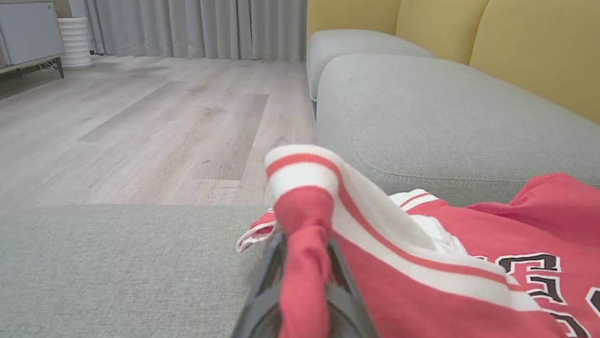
Between pixel (x=194, y=269) and pixel (x=319, y=63), which is nearer the lens? Answer: pixel (x=194, y=269)
Find the distance between pixel (x=556, y=276) and pixel (x=194, y=269). Answer: 0.8 ft
distance from camera to pixel (x=556, y=276)? Answer: 0.7 ft
Looking from the camera, how much further away is pixel (x=200, y=62) than pixel (x=165, y=109)? Answer: 4.3 ft
Could you figure out which of pixel (x=588, y=314) and pixel (x=410, y=63) is farther away? Answer: pixel (x=410, y=63)
